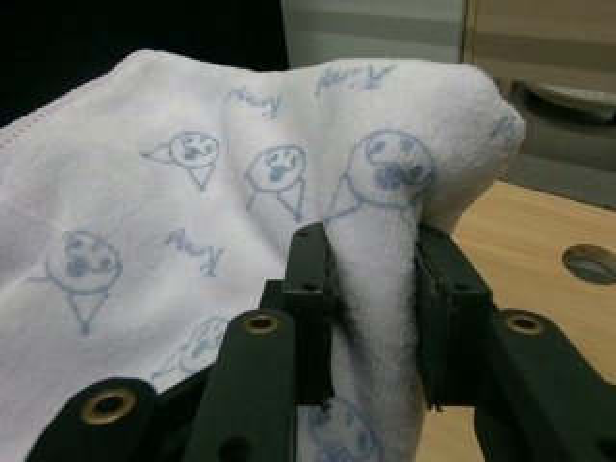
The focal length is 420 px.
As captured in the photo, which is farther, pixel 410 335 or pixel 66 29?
pixel 66 29

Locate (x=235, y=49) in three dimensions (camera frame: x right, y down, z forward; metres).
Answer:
(-0.224, -0.568, 1.315)

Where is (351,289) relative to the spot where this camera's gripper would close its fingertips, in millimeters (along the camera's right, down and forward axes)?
(-6, 6, -23)

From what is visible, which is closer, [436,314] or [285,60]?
[436,314]

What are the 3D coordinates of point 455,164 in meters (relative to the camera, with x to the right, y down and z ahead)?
(0.032, -0.014, 0.088)

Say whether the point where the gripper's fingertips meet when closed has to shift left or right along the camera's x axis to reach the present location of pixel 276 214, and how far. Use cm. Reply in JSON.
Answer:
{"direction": "left", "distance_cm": 2.3}

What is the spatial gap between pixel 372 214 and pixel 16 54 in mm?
1100

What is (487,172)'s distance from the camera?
9.2 cm

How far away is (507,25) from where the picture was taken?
1203 mm

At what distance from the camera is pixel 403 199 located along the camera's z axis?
0.088 metres

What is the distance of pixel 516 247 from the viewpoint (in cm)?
38.2

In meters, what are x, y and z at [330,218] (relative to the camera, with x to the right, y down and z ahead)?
(0.005, -0.003, 0.094)

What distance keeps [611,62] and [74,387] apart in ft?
4.741

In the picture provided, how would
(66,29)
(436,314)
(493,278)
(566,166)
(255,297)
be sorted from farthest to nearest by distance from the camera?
1. (566,166)
2. (66,29)
3. (493,278)
4. (255,297)
5. (436,314)

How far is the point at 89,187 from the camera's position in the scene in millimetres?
132

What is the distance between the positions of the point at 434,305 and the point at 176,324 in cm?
6.0

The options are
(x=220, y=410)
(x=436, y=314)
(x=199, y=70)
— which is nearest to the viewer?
(x=220, y=410)

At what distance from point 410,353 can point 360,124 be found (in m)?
0.050

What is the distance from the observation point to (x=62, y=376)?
0.104m

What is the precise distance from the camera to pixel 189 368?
9.2cm

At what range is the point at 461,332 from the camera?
0.237 feet

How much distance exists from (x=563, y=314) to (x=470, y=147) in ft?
0.983

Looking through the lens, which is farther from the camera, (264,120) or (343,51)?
(343,51)

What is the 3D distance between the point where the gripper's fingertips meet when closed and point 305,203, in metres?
0.021

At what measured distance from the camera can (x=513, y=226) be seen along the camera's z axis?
40.3 centimetres

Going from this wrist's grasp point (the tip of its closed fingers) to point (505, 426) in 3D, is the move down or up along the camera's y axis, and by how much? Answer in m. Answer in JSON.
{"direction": "down", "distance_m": 0.025}

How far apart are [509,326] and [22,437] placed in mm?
111
